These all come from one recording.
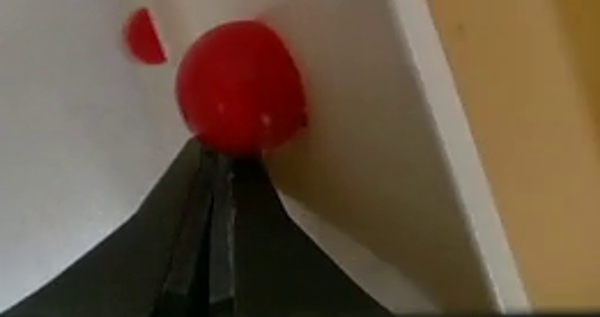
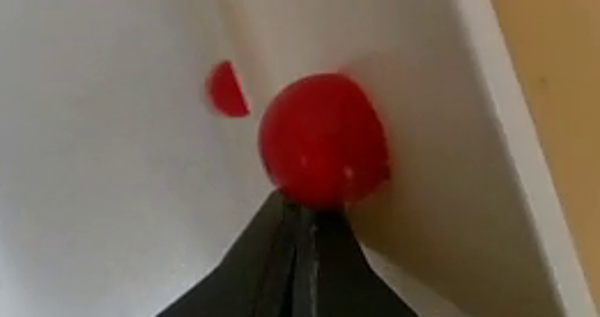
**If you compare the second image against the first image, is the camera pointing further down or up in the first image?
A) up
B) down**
B)

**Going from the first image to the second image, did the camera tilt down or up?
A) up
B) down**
A)

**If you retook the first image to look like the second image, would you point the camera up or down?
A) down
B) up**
B)

